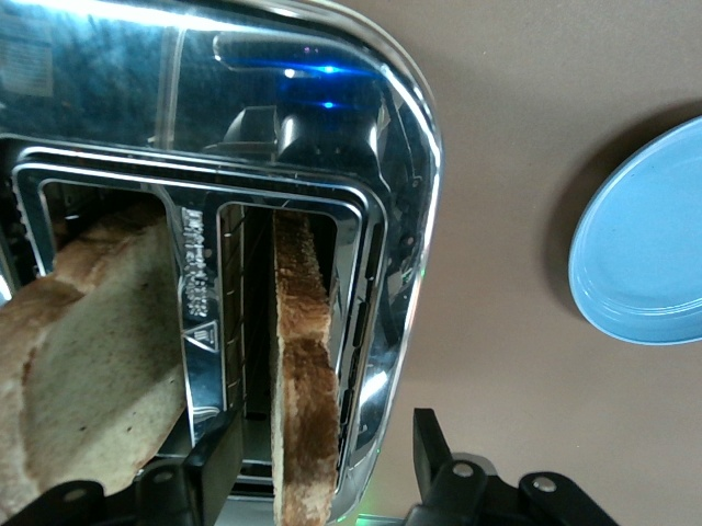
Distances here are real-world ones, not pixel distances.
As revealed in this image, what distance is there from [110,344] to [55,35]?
93mm

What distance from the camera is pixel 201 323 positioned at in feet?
0.490

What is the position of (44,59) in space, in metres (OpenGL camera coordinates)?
(-0.076, 0.051, -0.103)

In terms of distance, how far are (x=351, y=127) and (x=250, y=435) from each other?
160 mm

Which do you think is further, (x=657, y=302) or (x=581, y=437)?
(x=581, y=437)

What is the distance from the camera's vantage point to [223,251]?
5.41 inches

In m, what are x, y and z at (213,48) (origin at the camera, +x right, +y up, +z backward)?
(-0.034, 0.053, -0.102)

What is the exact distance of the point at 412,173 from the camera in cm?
12.1

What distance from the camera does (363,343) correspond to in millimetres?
156

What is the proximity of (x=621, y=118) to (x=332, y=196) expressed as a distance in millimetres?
262

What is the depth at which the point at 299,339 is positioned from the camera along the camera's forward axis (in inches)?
5.34

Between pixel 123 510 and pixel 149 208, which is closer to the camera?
pixel 123 510

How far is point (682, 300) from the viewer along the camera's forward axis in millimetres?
354

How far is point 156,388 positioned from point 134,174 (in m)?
0.098

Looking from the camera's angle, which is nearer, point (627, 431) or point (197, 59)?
point (197, 59)

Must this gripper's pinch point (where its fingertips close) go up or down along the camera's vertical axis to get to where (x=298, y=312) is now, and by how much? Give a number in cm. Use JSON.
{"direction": "up", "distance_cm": 4.7}

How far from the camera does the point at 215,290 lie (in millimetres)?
143

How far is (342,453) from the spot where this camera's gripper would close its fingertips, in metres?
0.034

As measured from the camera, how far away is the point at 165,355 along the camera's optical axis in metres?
0.178

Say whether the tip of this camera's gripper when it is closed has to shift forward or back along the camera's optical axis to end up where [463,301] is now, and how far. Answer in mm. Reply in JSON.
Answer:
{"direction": "forward", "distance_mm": 203}

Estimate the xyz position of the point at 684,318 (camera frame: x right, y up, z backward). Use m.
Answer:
(0.282, -0.043, -0.359)

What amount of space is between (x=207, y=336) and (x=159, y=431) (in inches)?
2.59

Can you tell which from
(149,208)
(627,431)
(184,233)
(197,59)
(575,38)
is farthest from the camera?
(627,431)

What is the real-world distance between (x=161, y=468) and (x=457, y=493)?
0.252 feet

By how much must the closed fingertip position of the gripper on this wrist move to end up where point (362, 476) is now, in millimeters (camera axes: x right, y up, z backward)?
(14, -39, -40)

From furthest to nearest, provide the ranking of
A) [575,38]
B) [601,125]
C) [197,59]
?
[601,125] > [575,38] > [197,59]

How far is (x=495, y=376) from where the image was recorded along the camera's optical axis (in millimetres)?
414
